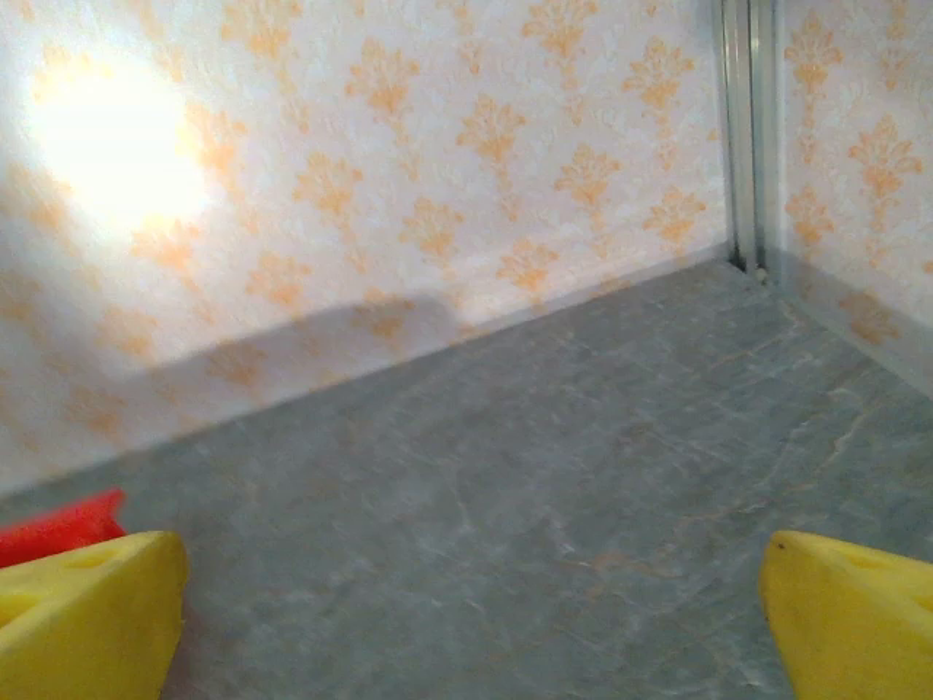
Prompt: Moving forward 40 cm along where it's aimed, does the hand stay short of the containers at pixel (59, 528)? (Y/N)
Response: N.

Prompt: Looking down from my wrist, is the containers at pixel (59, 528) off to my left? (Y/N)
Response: Y.

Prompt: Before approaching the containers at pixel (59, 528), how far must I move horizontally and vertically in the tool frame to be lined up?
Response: 23.4 cm to the left, 16.0 cm down.

